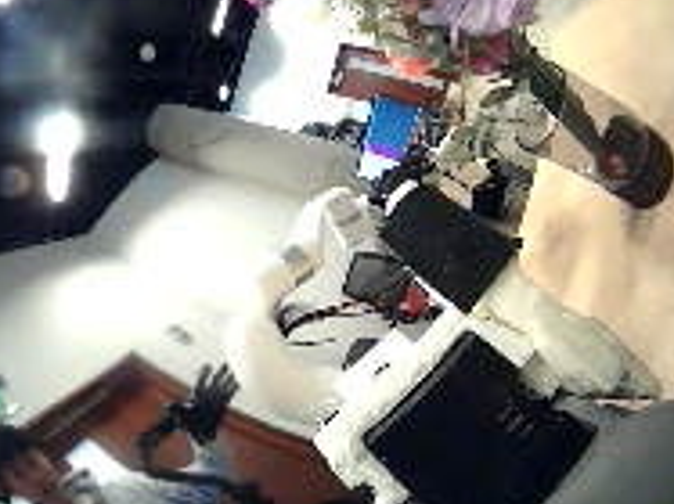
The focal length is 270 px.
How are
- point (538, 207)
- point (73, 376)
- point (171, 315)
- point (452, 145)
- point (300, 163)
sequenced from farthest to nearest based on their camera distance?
1. point (300, 163)
2. point (171, 315)
3. point (73, 376)
4. point (538, 207)
5. point (452, 145)

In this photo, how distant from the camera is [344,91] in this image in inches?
145.33

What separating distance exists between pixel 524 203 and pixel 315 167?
1845mm

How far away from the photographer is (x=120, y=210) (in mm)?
2338

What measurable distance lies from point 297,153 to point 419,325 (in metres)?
1.911

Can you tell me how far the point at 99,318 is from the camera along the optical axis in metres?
1.540

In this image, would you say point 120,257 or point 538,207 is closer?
point 538,207

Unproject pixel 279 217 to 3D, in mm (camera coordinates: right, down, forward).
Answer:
(-569, -331, 2663)

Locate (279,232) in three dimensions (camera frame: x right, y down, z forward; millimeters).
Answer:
(-541, -178, 2549)

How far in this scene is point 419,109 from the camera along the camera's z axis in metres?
1.671

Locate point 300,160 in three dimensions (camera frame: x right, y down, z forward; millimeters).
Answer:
(-345, -902, 2576)

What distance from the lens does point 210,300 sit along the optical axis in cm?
197.6

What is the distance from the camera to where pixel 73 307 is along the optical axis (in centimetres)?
149.5

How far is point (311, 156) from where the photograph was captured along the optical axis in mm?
2569

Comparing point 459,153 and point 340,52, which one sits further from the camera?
point 340,52

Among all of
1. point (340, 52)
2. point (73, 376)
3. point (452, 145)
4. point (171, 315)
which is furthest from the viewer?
point (340, 52)

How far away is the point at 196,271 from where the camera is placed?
2.107 metres

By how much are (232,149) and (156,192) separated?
101.7 cm

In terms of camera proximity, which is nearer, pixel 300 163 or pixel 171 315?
pixel 171 315

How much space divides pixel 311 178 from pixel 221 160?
1.030 m

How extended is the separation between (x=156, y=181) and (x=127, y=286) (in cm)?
145.4

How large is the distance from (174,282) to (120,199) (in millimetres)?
1424

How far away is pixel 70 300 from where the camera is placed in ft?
4.995
